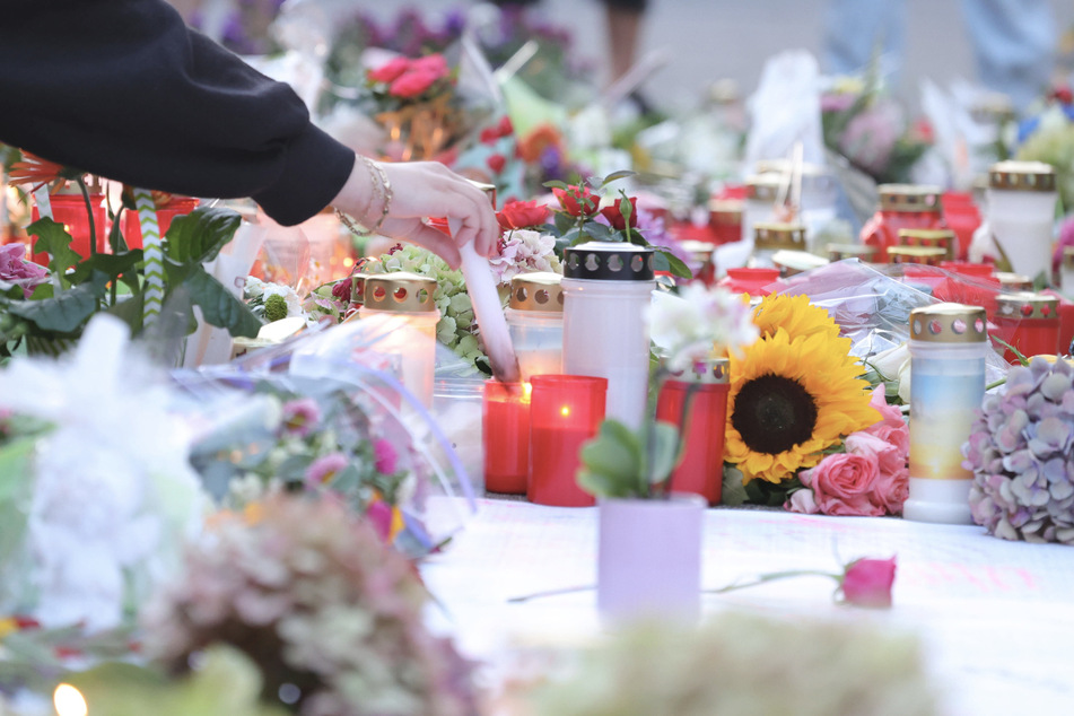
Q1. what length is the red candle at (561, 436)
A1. Approximately 0.4 ft.

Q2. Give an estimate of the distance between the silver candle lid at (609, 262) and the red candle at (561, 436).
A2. Approximately 0.5 ft.

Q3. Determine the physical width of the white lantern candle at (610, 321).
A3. Approximately 0.2 ft.

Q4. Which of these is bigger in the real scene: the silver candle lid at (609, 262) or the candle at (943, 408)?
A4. The candle.

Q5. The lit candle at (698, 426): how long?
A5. Approximately 0.4 ft.

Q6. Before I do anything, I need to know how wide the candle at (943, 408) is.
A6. Approximately 0.2 ft.

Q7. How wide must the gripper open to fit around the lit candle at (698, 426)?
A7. Approximately 0.2 ft.

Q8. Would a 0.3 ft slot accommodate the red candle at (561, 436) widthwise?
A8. Yes.

